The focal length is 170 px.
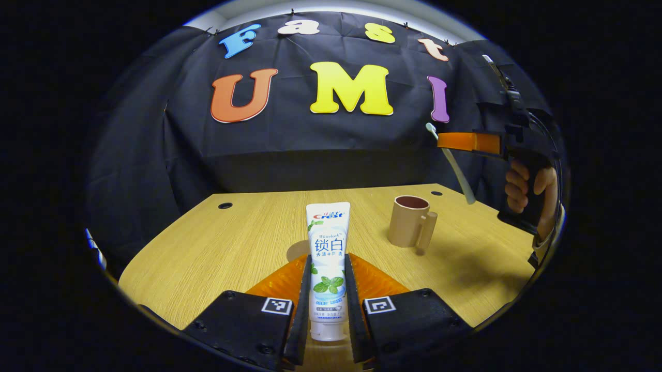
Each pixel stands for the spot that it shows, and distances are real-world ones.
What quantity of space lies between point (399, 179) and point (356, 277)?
698mm

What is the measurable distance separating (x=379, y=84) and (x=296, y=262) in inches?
31.92

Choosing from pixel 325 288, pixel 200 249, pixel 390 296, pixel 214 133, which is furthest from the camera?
pixel 214 133

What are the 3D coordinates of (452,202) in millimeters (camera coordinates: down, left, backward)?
(56, -509, -547)

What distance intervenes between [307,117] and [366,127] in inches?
9.49

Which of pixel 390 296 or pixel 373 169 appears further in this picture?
pixel 373 169

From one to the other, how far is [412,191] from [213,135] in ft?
2.914

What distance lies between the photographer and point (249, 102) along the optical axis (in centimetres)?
51.3

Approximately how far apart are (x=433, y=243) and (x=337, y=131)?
0.547 m

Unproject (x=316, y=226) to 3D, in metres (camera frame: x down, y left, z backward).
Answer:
(0.034, 0.011, -0.135)

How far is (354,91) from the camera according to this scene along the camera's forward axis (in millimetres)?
577

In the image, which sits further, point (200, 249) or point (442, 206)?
point (442, 206)

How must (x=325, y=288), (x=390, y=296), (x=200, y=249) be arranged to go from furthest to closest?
(x=200, y=249), (x=325, y=288), (x=390, y=296)

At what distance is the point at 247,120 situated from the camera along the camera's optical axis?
532 mm

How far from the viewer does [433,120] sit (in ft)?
2.113

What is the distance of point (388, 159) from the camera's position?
2.233ft

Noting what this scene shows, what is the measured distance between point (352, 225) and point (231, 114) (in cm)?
64.0

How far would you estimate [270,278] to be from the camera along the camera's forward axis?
0.095 metres

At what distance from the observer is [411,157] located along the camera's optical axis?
697 mm

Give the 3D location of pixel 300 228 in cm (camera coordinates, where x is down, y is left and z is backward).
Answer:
(11.4, 7.7, -42.6)

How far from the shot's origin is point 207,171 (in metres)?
0.564

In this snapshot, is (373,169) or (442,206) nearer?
(442,206)

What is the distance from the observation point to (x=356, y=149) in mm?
644
